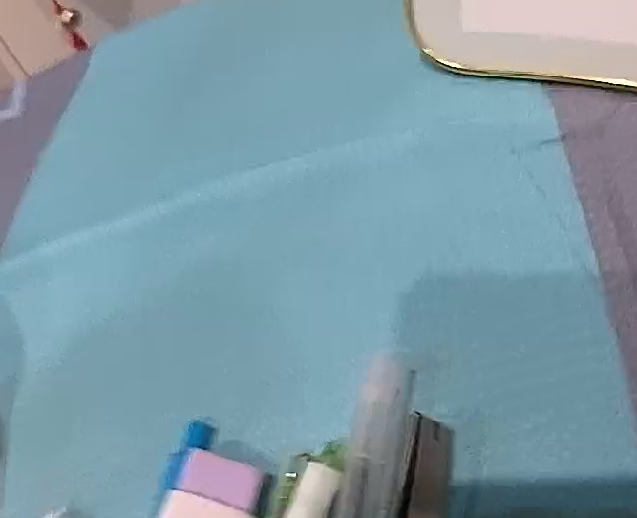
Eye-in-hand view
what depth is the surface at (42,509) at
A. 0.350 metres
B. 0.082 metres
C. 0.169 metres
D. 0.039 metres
C
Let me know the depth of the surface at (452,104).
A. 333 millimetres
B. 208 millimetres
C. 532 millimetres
B
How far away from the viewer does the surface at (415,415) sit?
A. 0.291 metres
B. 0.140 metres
B
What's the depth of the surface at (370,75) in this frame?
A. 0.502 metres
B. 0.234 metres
B
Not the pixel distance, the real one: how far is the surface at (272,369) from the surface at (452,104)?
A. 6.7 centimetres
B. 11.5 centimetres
B
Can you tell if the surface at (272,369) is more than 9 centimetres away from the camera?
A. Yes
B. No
A
